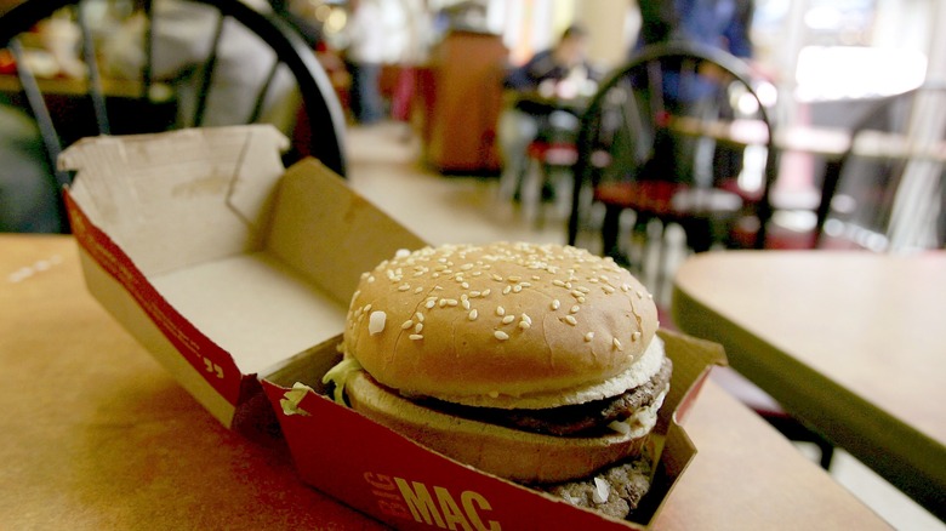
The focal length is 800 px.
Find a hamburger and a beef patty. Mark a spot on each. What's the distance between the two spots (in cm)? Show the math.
Hamburger: at (513, 364), depth: about 22.0 cm
Beef patty: at (569, 414), depth: about 23.1 cm
Offset across the image: about 2.3 cm
Depth offset = 23.1 - 22.0 = 1.1 cm
Straight-line distance = sqrt(offset across the image^2 + depth offset^2) = sqrt(2.3^2 + 1.1^2) = 2.5 cm
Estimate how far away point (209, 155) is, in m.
0.341
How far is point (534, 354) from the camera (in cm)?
22.1
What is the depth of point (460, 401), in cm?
22.7
